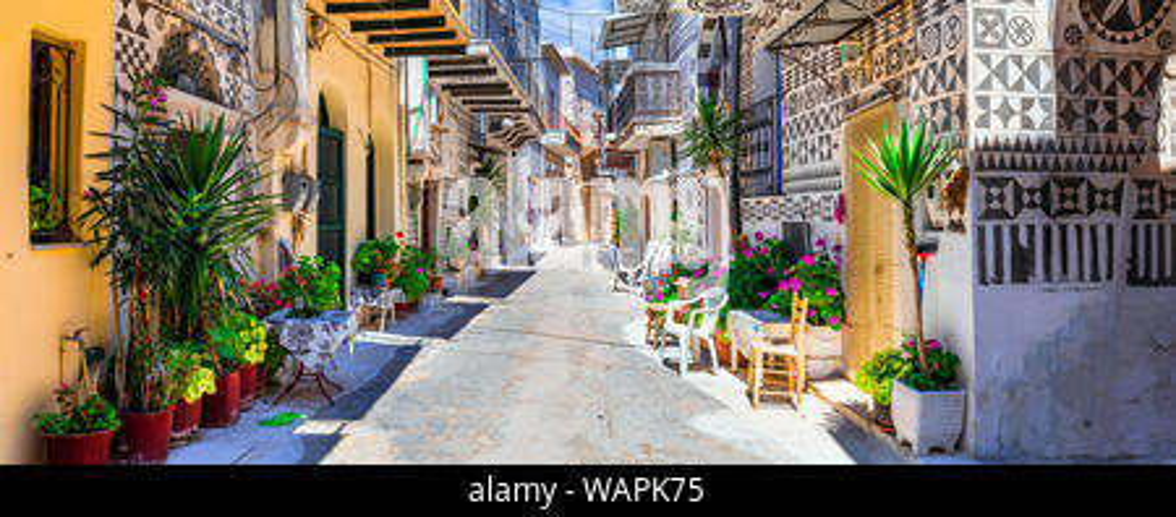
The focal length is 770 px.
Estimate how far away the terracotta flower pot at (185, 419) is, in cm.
506.6
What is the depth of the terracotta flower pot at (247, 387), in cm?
605.1
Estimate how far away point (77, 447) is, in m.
4.102
